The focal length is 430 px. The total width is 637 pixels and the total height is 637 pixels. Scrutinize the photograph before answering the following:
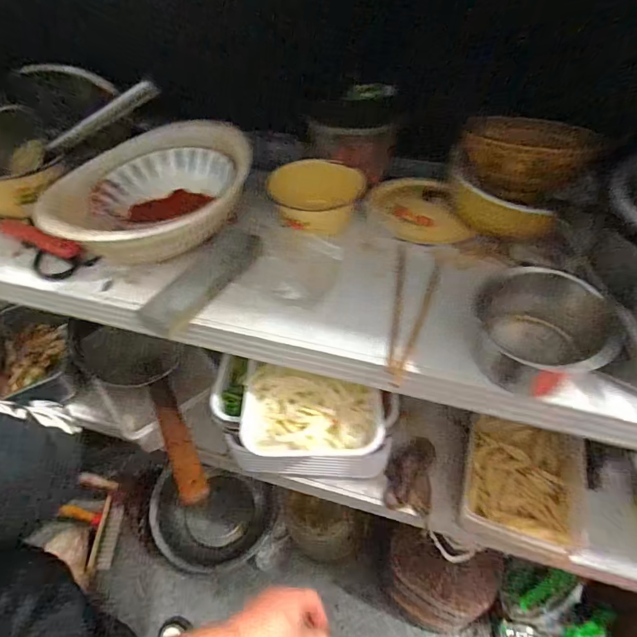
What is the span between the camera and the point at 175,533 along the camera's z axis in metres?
1.313

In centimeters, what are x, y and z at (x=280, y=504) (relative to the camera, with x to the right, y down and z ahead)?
(-11.4, 56.5, 130.4)

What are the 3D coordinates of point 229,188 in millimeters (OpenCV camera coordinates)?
(-121, -177, 587)

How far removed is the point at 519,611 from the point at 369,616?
1.293 feet

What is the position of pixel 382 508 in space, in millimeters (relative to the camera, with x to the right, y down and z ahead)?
(117, 348, 785)

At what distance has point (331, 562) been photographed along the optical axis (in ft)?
4.003

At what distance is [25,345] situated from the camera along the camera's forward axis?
39.77 inches

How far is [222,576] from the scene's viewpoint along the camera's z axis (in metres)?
1.270

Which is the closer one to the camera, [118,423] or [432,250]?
[432,250]

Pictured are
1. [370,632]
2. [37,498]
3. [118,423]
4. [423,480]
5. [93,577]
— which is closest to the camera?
[37,498]

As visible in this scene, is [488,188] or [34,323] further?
[34,323]

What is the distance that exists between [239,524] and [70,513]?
499mm

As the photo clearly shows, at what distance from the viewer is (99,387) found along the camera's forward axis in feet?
3.009

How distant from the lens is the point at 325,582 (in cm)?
120.9

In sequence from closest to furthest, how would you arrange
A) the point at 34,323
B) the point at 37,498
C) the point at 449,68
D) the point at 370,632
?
the point at 37,498, the point at 449,68, the point at 34,323, the point at 370,632

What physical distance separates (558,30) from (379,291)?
37.6 centimetres

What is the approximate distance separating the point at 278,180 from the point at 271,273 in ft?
0.507

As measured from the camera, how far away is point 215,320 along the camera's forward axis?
21.67 inches

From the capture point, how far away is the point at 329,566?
4.000 ft

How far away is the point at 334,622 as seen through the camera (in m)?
1.163

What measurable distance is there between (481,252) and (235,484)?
1.127 metres

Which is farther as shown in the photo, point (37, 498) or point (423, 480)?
point (423, 480)

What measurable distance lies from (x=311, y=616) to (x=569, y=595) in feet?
2.524
